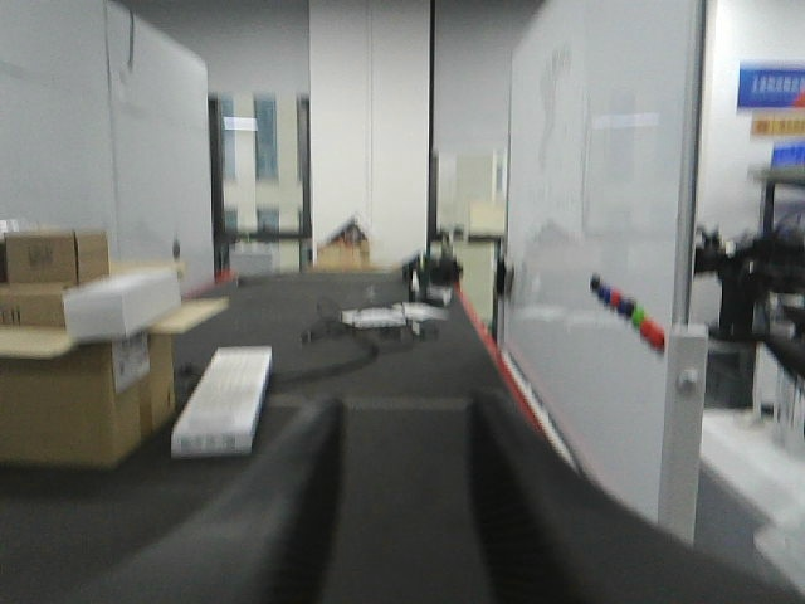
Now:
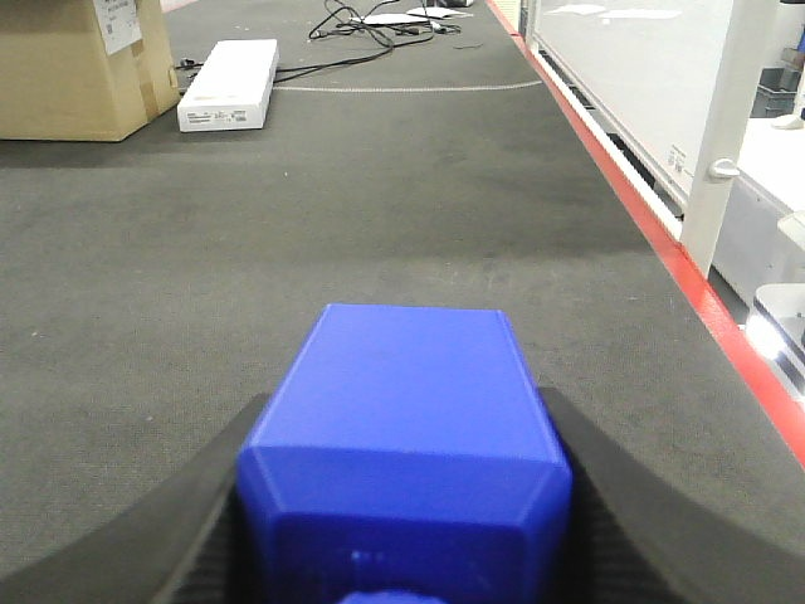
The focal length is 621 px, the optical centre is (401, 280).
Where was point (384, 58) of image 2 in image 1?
[369, 367]
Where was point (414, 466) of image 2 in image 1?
out of view
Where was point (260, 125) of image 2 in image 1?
[248, 451]
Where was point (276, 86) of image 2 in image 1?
[267, 399]
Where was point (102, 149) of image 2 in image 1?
[95, 478]
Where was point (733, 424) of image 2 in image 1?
out of view
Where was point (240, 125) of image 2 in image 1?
[229, 452]
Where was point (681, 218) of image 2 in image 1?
hidden
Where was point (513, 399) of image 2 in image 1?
out of view
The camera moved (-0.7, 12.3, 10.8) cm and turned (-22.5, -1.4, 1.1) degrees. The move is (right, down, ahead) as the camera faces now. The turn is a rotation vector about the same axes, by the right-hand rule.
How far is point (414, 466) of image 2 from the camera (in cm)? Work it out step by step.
Same point in image 1: out of view, so can't triangulate
Depth: about 8.4 cm
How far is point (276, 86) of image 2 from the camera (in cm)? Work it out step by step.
Same point in image 1: (267, 399)
Lens distortion: small
With the camera's turn undone = (267, 399) rotated by (22.5, 1.4, -1.1) degrees = (283, 154)
Shift in y = 154 - 86 = 68 px
Pixels from centre = 154 - 280 = -126 px
Depth = (focal length * move down - pixels from centre * move ahead) / shift = (621 * 12.3 - (-126) * 10.8) / 68 = (7638.3 - (-1360.8)) / 68 = 8999.1 / 68 = 132.3 cm
